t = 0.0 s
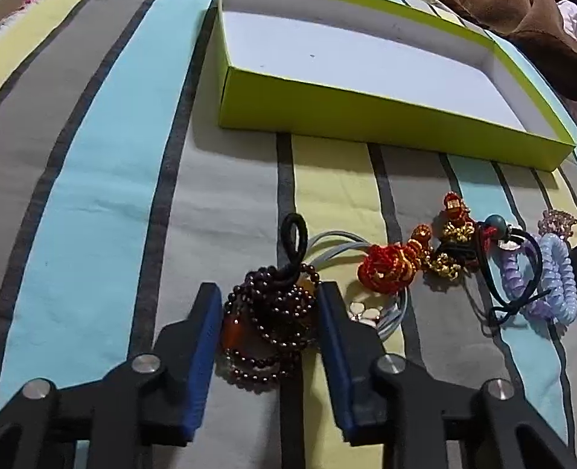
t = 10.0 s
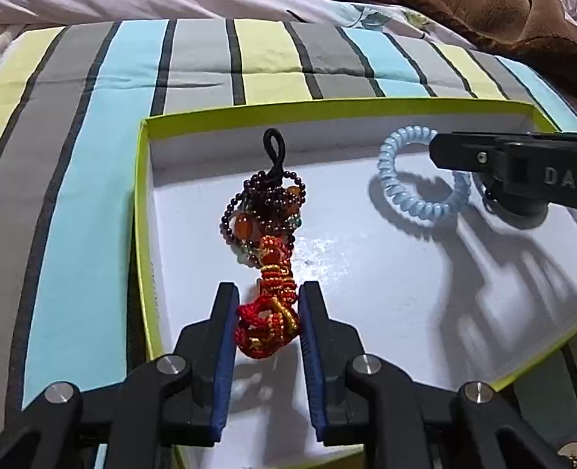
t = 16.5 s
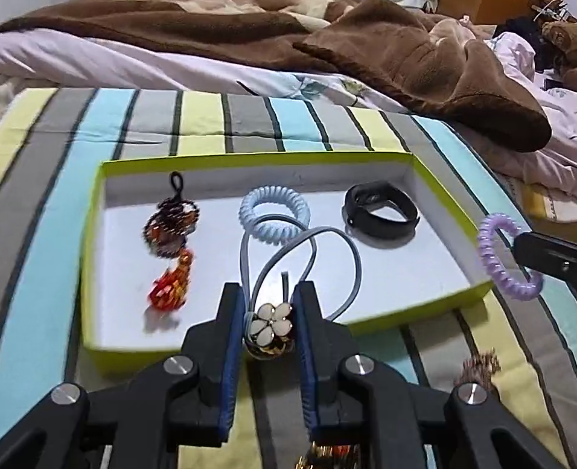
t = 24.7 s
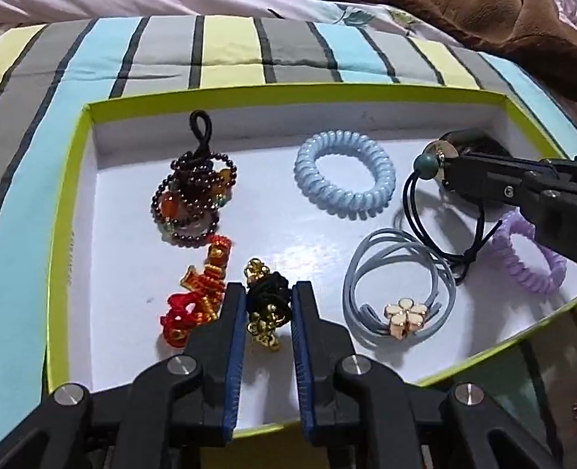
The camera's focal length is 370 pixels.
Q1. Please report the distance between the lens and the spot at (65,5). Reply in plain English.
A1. Roughly 36.7 centimeters from the viewpoint.

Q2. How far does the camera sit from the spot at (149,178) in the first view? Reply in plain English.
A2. Roughly 14.6 centimeters.

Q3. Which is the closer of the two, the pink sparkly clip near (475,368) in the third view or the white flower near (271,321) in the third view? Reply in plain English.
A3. The white flower.

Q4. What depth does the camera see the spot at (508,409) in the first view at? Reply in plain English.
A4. 6.1 centimeters.

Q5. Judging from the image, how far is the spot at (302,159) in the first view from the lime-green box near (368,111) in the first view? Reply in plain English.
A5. It comes to 4.1 centimeters.

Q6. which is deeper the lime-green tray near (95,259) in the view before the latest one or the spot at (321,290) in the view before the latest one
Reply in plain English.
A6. Looks like the spot at (321,290) in the view before the latest one.

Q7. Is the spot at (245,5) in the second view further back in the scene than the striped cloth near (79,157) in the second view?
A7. Yes.

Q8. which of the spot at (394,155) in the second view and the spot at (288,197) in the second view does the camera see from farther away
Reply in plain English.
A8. The spot at (394,155) in the second view lies farther out.

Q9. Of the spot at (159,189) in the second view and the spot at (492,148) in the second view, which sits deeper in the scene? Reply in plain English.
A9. The spot at (159,189) in the second view, I'd say.

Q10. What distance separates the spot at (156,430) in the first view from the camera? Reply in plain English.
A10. Depth: 6.4 centimeters.

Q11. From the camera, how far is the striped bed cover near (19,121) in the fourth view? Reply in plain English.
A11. Somewhere near 18.2 centimeters.

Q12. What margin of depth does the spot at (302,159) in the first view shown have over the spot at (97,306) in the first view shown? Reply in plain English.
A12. Something like 6.3 centimeters.

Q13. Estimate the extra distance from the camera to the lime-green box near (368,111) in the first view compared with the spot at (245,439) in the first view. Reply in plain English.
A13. My estimate is 6.7 centimeters.

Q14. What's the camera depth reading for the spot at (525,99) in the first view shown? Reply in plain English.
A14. That's 27.8 centimeters.

